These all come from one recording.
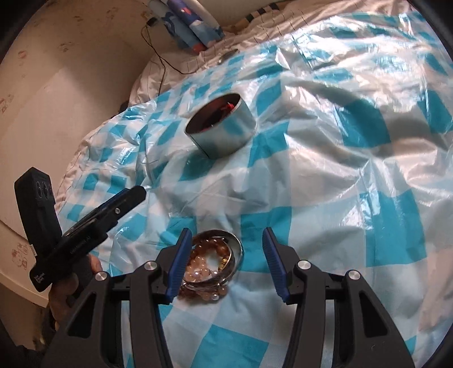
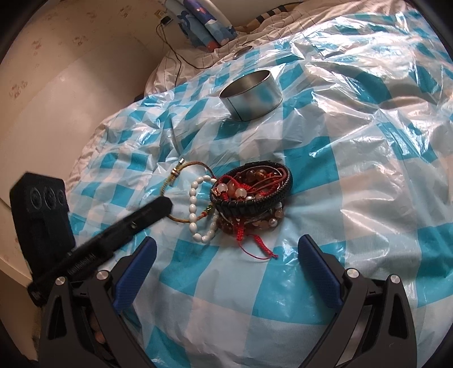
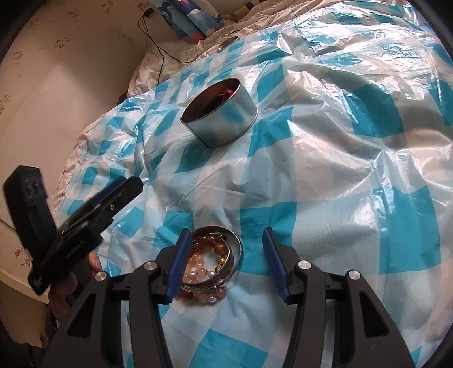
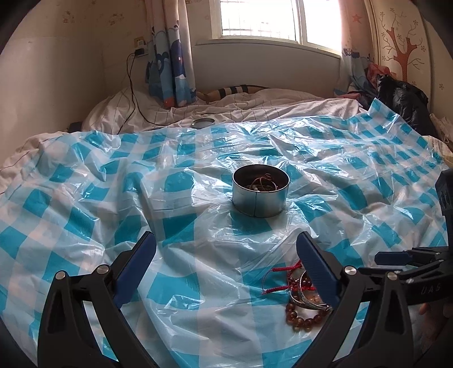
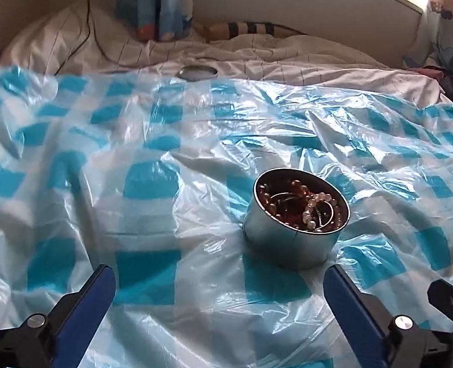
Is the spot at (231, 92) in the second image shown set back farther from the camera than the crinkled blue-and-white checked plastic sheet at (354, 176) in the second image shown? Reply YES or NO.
YES
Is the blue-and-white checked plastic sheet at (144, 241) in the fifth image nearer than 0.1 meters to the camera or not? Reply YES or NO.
NO
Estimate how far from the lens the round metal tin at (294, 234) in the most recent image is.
Roughly 0.204 meters from the viewpoint.
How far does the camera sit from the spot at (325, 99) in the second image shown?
Maybe 0.167 meters.
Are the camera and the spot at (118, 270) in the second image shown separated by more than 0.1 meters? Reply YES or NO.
NO
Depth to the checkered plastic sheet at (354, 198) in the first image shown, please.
It's about 0.105 meters away.
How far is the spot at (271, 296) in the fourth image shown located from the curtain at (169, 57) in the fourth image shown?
Estimated: 0.989 meters.
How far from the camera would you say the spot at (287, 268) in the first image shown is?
The depth is 0.076 meters.
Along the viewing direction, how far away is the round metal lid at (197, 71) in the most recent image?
That's 0.624 meters.
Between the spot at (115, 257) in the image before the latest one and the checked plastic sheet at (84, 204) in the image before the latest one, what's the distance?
Looks like 0.148 meters.
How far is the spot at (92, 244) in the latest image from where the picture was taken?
Roughly 0.205 meters from the viewpoint.
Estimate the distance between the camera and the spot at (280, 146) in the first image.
It's about 0.165 meters away.
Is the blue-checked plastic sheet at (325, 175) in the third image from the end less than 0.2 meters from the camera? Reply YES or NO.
YES
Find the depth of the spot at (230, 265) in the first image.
Roughly 0.143 meters from the viewpoint.
